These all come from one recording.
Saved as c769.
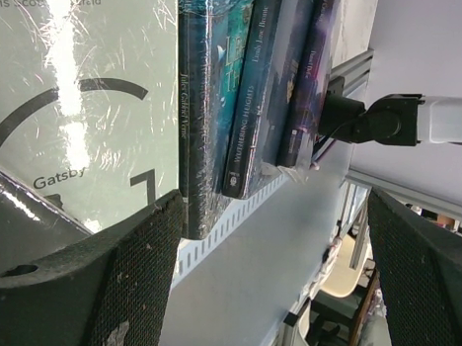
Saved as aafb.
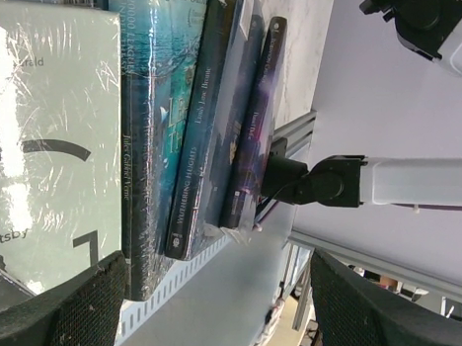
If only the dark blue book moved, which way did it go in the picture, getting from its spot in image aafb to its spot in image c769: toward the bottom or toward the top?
toward the top

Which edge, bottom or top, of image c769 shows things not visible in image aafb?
bottom

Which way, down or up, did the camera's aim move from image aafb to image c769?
down

